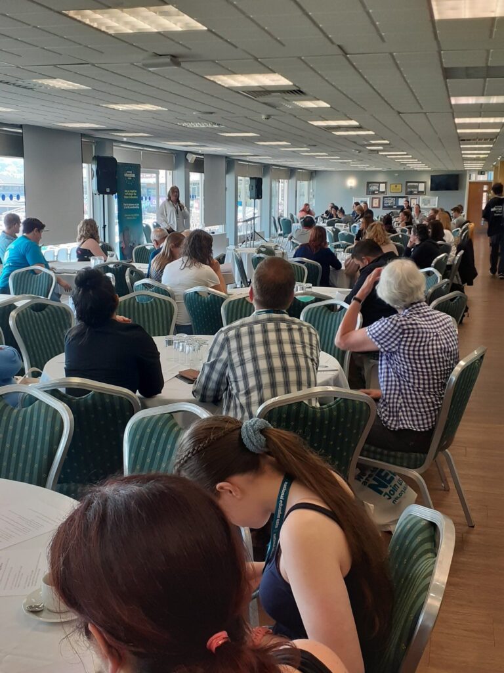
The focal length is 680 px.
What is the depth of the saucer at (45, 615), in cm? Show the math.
Edge pixels: (28, 594), (66, 622)
Physical size ≈ 10.1 cm
Apparent size = √((66 - 28)² + (622 - 594)²) = 47 px
Distance from the camera = focal length · physical size / apparent size = 680 · 10.1 / 47 = 146.1 cm
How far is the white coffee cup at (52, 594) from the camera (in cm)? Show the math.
Edge pixels: (46, 573), (66, 612)
Physical size ≈ 9.3 cm
Apparent size = √((66 - 46)² + (612 - 573)²) = 44 px
Distance from the camera = focal length · physical size / apparent size = 680 · 9.3 / 44 = 143.7 cm
